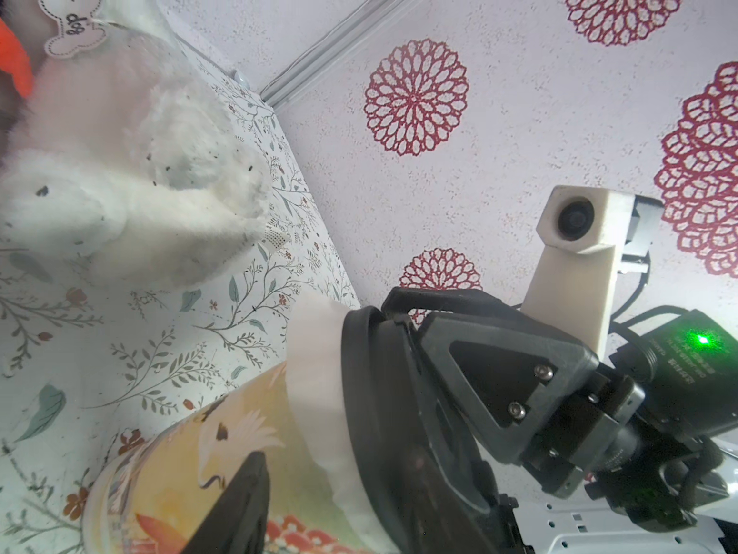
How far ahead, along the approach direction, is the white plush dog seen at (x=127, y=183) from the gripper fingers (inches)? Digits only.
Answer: 4.4
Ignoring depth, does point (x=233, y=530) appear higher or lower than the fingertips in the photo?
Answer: lower
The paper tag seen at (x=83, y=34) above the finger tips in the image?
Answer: yes
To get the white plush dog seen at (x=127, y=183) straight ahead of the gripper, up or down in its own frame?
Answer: up
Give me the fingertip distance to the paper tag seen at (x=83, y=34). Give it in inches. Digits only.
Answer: 10.2
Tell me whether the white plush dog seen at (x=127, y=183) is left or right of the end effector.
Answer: left
